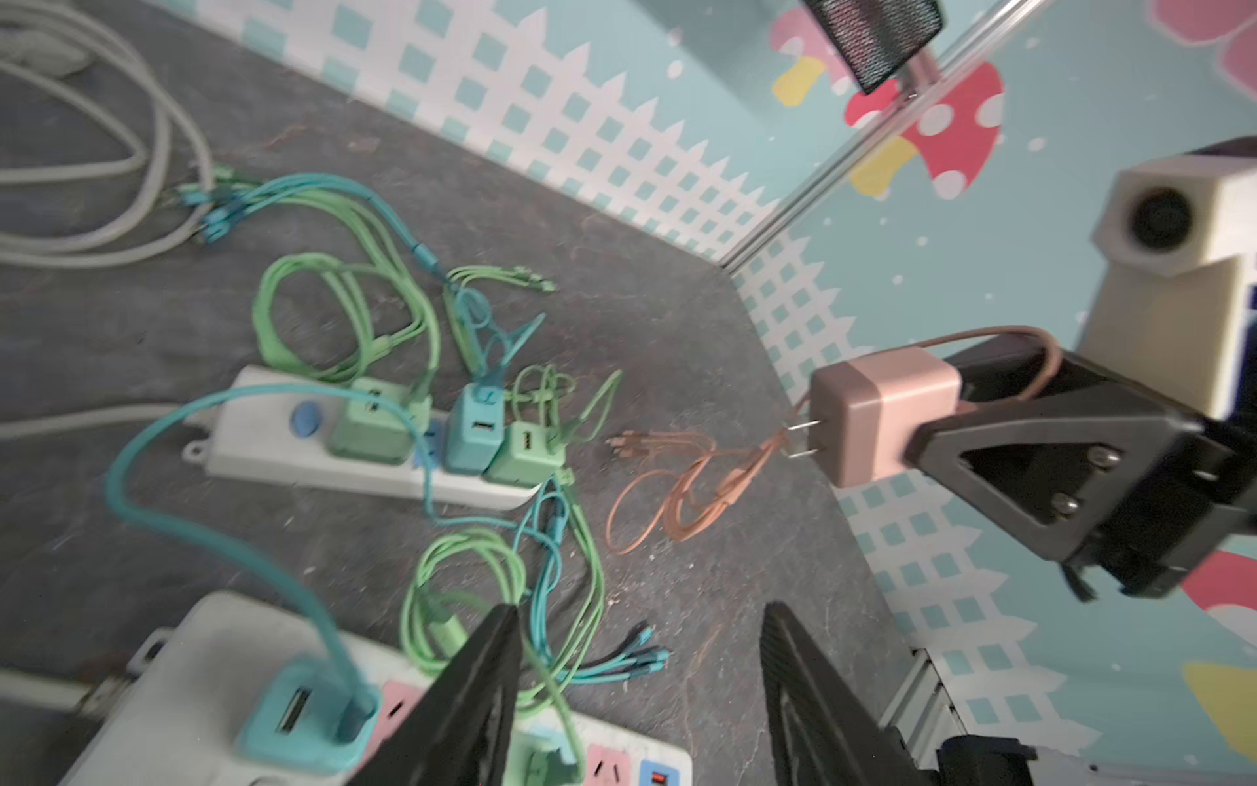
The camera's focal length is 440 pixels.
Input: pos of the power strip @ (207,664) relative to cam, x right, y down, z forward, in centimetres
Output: [-17.8, 11.0, 18.2]
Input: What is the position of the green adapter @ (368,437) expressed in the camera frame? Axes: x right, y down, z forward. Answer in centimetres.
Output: [-14.4, 3.0, 23.6]
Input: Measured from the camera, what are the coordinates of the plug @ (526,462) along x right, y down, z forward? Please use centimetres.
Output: [-7.1, 5.0, 28.3]
